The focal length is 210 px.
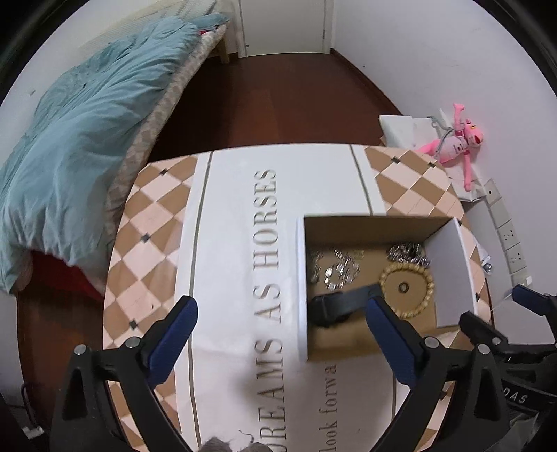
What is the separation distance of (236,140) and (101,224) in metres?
0.837

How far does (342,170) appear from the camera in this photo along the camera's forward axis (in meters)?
0.293

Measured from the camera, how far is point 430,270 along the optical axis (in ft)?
0.720

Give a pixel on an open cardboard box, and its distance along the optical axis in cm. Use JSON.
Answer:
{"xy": [452, 271], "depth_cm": 17.7}

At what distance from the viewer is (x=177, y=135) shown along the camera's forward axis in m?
1.010

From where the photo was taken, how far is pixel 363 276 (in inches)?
8.93

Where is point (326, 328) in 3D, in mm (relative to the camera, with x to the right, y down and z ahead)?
(48, 96, 205)

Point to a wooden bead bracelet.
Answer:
[407, 290]

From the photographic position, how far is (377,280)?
224mm

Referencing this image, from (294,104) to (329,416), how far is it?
1349 millimetres

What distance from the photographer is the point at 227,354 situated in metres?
0.196

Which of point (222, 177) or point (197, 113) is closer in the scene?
point (222, 177)

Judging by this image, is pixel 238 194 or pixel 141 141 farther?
pixel 141 141

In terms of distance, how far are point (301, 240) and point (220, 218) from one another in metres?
0.134

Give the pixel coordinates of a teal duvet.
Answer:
(70, 138)

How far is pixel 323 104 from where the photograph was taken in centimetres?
109.3

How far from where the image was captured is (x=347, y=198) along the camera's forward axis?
272 millimetres

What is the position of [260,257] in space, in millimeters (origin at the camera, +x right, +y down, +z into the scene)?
(-23, 24, 242)

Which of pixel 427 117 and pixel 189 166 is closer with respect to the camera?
pixel 189 166

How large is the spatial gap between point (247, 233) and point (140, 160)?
13.71 inches
